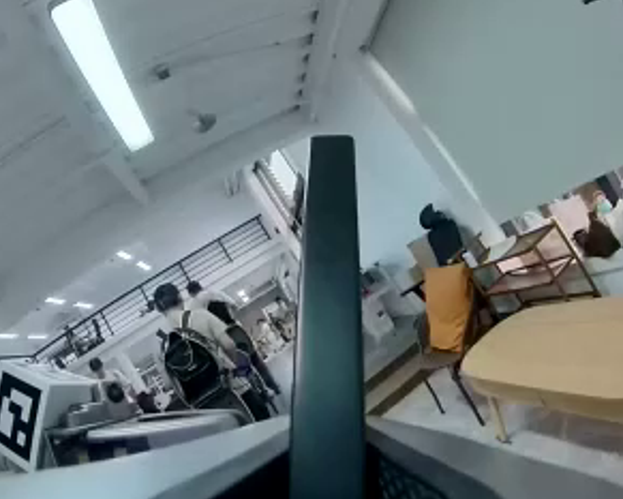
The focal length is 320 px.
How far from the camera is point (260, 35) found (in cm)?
217.2

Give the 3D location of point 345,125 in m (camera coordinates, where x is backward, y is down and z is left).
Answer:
(-2.977, -1.190, -0.316)

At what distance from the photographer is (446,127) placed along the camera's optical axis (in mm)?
2200

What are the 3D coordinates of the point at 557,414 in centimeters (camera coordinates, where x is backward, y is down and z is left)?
(-111.9, 74.4, -110.3)

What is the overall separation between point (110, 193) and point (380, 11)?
2698 millimetres

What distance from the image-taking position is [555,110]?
1410 mm

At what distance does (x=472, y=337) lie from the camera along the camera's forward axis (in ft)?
5.02

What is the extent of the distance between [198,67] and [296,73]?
105.3cm

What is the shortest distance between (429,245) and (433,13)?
5.872ft

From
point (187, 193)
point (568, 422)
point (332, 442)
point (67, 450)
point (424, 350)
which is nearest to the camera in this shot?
point (332, 442)

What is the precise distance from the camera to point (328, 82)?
2.83m

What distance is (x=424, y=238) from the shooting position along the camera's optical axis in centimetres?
272.5

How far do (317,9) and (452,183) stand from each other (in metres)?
1.72

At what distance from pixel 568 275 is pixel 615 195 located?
0.54 metres

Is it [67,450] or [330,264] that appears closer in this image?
[330,264]

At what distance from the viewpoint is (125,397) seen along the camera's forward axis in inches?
8.76

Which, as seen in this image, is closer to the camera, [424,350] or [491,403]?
[491,403]

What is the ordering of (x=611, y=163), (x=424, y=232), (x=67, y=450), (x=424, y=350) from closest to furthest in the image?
(x=67, y=450) → (x=611, y=163) → (x=424, y=350) → (x=424, y=232)

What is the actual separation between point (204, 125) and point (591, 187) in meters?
2.54

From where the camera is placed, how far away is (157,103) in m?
2.19

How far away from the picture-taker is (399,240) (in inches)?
125.22

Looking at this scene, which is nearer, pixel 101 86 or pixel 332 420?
pixel 332 420

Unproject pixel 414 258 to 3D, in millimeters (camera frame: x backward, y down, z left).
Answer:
(-3053, 80, -1003)
